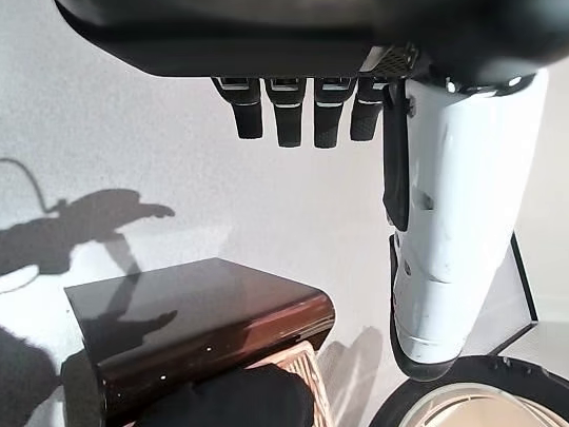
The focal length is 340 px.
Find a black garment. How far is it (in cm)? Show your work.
Pixel: (266, 395)
Endpoints: (169, 395), (312, 395)
Span in pixels = 312 - 169 = 143 px
Physical span ≈ 15.9 cm
Distance = focal length * physical span / span in pixels = 340 * 15.9 / 143 = 37.8 cm
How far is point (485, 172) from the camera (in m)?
0.074
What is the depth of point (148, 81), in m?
0.765
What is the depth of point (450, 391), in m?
0.574
